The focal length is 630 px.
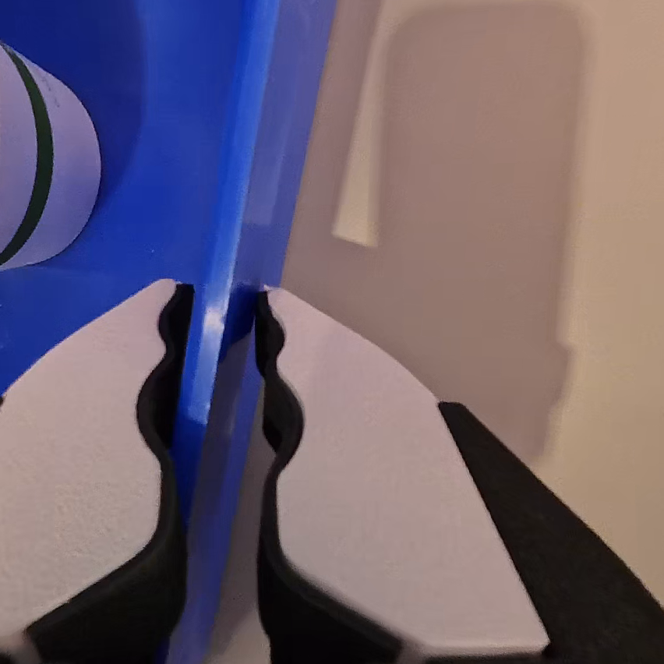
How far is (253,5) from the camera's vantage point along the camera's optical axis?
9.5 cm

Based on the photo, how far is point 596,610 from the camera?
0.071 meters

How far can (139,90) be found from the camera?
0.178 metres

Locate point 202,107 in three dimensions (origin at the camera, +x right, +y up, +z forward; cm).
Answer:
(-3.7, 6.4, 17.6)

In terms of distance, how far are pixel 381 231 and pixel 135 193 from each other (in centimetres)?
7.3

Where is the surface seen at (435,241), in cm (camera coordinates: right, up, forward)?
(2.7, 2.5, 17.9)

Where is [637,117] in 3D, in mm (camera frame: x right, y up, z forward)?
(72, 52, 169)

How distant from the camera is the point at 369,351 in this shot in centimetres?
10.8

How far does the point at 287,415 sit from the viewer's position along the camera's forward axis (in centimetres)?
9.4

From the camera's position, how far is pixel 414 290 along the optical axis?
182 millimetres

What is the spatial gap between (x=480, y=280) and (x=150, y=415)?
11.4 centimetres

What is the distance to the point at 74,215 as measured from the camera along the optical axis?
174mm

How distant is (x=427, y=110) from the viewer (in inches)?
6.87

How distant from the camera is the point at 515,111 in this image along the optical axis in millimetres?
172
